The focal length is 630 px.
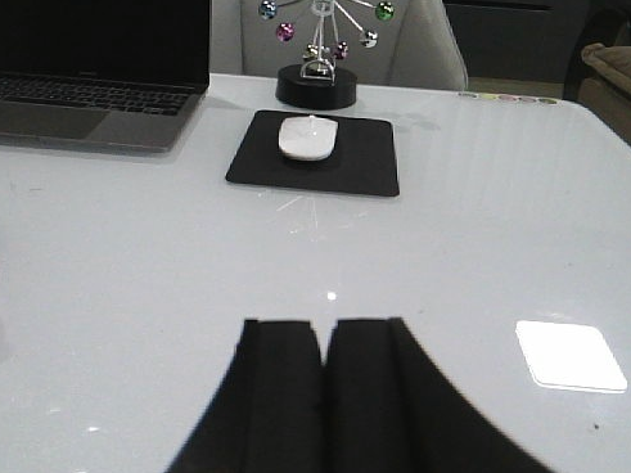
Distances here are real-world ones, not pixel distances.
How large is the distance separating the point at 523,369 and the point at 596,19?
197.5 centimetres

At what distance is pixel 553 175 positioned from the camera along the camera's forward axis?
64.8 cm

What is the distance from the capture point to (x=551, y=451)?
1.108ft

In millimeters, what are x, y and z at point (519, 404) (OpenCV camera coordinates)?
(115, 94, 366)

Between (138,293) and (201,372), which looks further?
(138,293)

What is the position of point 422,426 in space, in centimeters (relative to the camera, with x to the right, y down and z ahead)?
(1.4, 2.4, 8.4)

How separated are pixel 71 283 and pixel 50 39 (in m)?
0.47

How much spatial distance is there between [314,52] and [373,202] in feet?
0.97

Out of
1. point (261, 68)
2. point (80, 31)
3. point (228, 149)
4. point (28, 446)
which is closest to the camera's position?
point (28, 446)

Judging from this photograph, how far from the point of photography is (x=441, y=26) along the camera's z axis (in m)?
0.94

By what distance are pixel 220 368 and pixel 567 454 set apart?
0.19m

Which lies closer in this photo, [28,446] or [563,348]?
[28,446]

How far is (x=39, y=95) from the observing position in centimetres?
71.6

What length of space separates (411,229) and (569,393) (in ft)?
0.64

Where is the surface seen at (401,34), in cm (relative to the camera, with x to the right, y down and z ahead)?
(13.5, -31.8, 97.9)

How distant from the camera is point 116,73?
79.1 centimetres

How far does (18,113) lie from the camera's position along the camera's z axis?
0.67 meters

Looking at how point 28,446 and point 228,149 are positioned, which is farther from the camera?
point 228,149

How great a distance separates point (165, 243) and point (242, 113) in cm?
30.4

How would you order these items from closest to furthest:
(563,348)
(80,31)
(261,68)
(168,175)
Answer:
(563,348) → (168,175) → (80,31) → (261,68)

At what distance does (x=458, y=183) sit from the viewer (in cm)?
61.6

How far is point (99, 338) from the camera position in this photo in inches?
15.19

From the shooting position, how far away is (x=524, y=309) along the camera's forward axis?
1.458 ft
